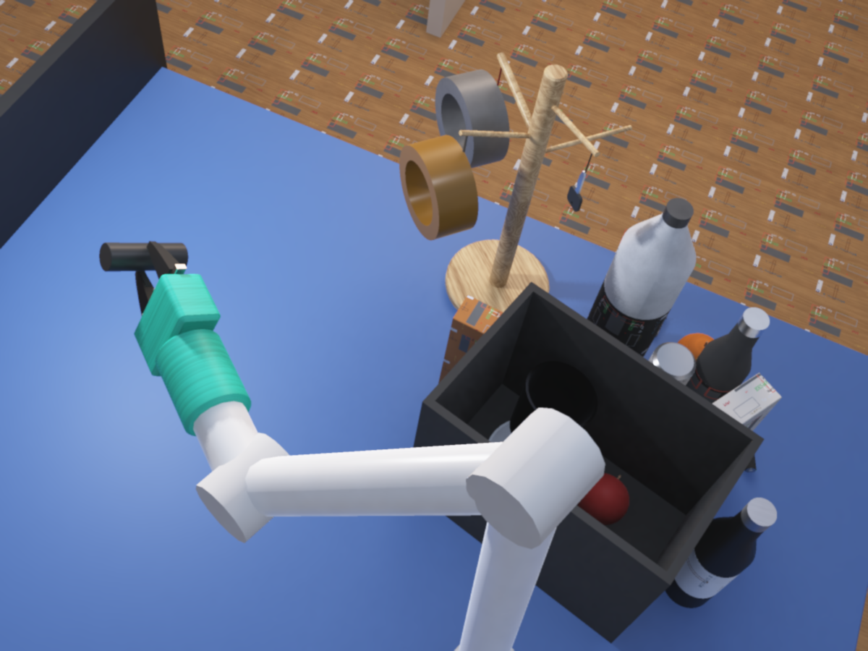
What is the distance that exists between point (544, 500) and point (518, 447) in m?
0.036

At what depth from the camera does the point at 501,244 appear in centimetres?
126.6

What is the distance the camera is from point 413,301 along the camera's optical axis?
1332mm

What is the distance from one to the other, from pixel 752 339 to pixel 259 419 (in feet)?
1.956

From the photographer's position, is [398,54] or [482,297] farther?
[398,54]

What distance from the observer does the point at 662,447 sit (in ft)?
3.727

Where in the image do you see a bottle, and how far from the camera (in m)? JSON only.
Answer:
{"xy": [646, 277], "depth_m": 1.100}

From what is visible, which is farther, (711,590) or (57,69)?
(57,69)

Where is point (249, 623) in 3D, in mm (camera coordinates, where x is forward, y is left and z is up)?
(1083, 204, -330)

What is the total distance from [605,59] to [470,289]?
5.422ft

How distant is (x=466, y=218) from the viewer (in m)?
1.084

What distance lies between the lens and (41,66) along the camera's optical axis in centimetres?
124.7

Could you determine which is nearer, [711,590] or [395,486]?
[395,486]

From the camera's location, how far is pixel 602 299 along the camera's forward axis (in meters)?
1.194

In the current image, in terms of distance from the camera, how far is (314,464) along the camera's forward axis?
28.35 inches

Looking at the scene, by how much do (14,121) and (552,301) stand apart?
71.1cm

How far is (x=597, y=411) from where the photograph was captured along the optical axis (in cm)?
117.2

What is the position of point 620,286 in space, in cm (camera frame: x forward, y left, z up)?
(114.0, -21.8, 4.6)
